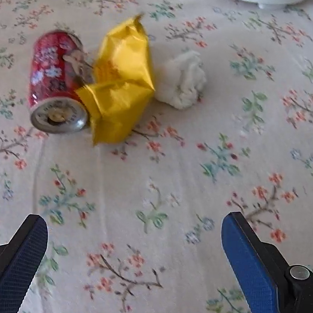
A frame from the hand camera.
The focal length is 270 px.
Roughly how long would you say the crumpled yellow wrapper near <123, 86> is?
89 mm
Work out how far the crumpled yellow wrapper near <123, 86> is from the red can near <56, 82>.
52 mm
